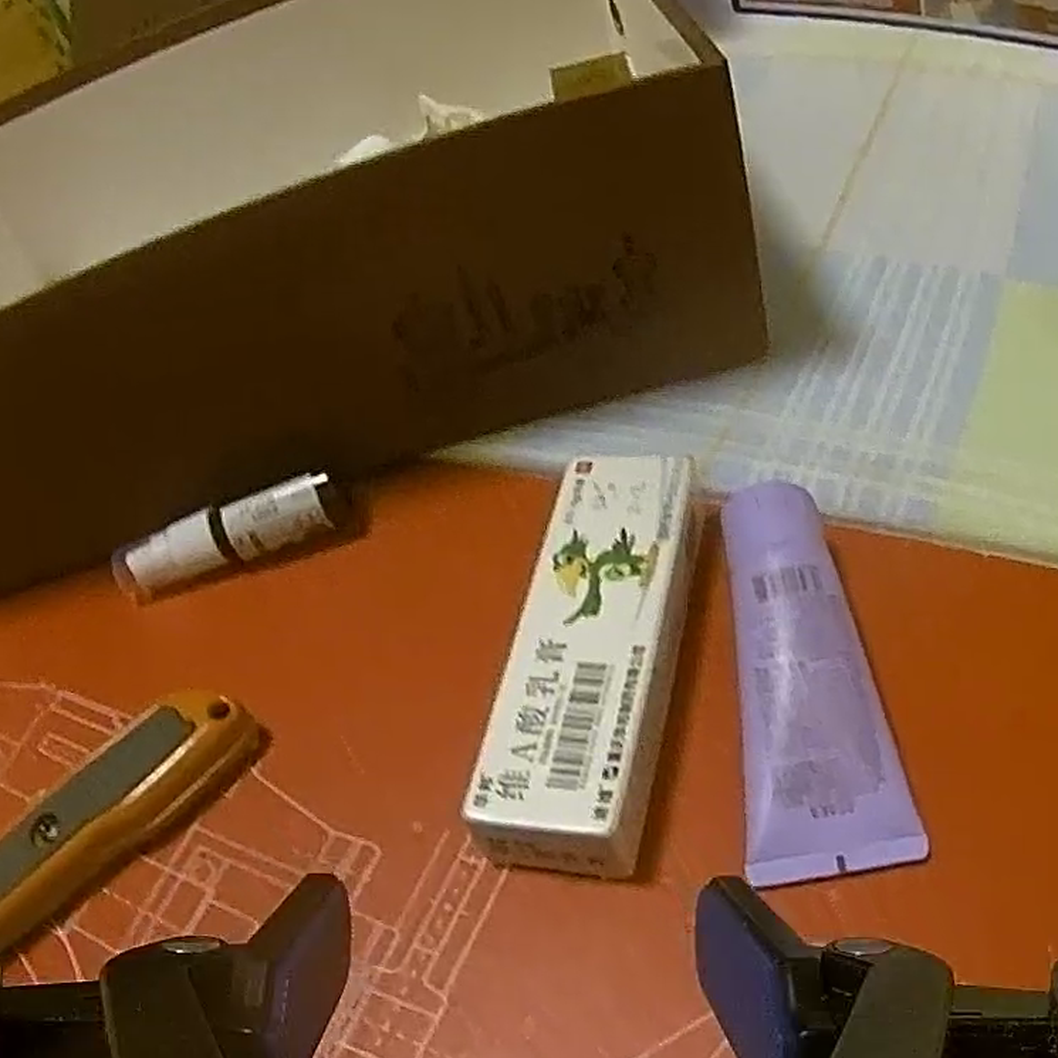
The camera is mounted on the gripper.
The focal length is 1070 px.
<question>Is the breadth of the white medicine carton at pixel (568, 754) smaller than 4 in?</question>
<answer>Yes.</answer>
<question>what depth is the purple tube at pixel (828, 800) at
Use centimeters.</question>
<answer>25.5 cm.</answer>
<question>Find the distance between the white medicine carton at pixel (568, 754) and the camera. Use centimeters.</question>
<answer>26.2 cm.</answer>
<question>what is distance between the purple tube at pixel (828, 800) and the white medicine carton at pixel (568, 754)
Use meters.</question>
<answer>0.066 m.</answer>
